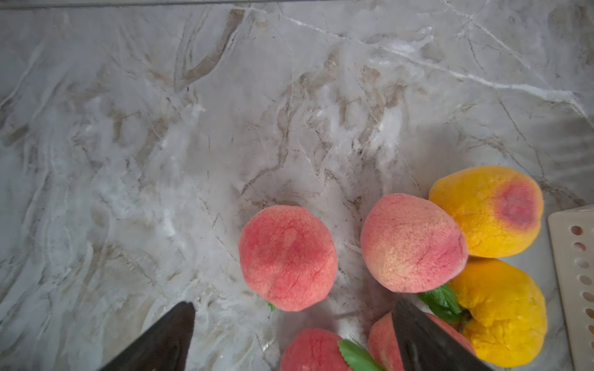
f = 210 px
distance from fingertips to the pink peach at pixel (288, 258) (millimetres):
34
